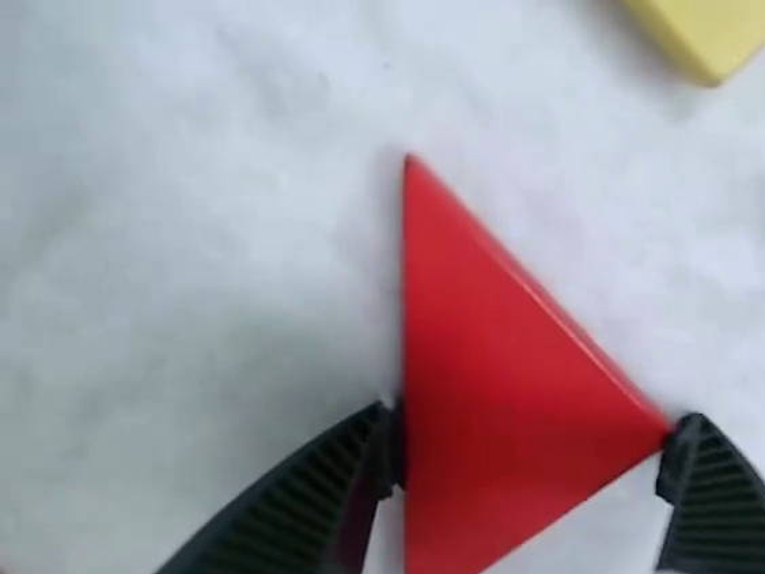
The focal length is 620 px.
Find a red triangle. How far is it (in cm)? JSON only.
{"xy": [526, 420], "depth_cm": 11.0}
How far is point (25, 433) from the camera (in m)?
0.130
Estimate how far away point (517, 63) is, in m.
0.089
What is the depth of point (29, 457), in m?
0.133
